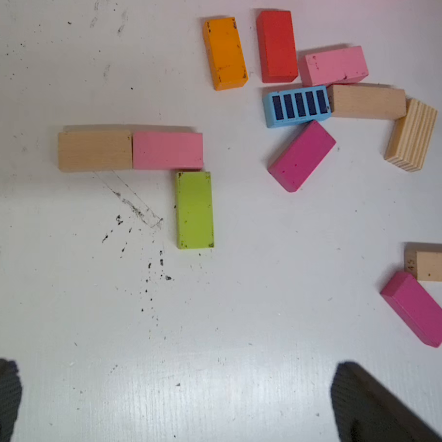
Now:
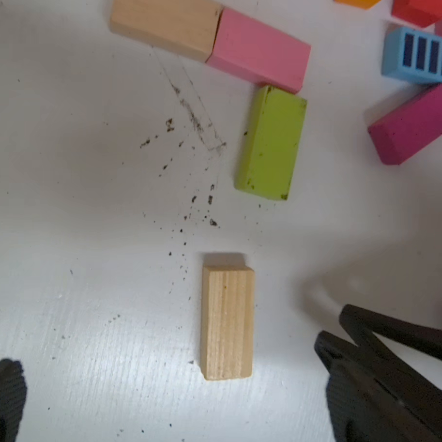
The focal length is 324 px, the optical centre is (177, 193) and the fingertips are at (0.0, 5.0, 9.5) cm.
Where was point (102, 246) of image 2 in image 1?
[92, 319]
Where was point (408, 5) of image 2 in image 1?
[269, 75]
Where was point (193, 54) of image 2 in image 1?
[122, 168]
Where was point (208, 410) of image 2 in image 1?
[200, 417]
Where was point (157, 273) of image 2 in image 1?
[136, 326]
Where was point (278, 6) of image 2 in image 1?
[174, 109]
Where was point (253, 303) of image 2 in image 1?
[214, 327]
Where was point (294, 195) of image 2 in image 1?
[219, 242]
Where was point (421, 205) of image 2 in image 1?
[329, 211]
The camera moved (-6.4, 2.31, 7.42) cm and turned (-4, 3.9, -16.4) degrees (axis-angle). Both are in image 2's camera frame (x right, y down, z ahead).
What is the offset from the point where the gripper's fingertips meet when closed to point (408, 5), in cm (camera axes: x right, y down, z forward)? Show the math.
Same point in image 1: (269, 75)
Lens distortion: small
With the camera's turn undone = (269, 75) rotated by (4, -3.9, 16.4) degrees = (281, 80)
Disparity in x = 281 - 408 = -127 px
Pixels from centre = 281 - 177 = 104 px
Depth = (focal length × move right - pixels from centre × move ahead) / disparity = (324 × (-6.4) - 104 × 7.42) / (-127) = (-2073.6 - 771.68) / (-127) = -2845.28 / (-127) = 22.4 cm
Right of the camera ≈ 16.0 cm
Down from the camera ≈ -12.2 cm
Offset = (right, down, depth) - fingertips = (16.0, -12.2, 22.4) - (0.0, 5.0, 9.5) = (16.0, -17.2, 12.9) cm
If I closed now, would that point be between the fingertips? no
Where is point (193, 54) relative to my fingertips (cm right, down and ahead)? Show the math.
Same point in image 1: (122, 168)
Lens distortion: small
With the camera's turn undone = (122, 168) rotated by (4, -3.9, 16.4) degrees = (111, 127)
Disparity in x = 111 - 193 = -82 px
Pixels from centre = 111 - 177 = -66 px
Depth = (focal length × move right - pixels from centre × move ahead) / disparity = (324 × (-6.4) - (-66) × 7.42) / (-82) = (-2073.6 - (-489.72)) / (-82) = -1583.88 / (-82) = 19.3 cm
Right of the camera ≈ 0.9 cm
Down from the camera ≈ -7.7 cm
Offset = (right, down, depth) - fingertips = (0.9, -7.7, 19.3) - (0.0, 5.0, 9.5) = (0.9, -12.7, 9.8) cm
If I closed now, would that point be between the fingertips? no
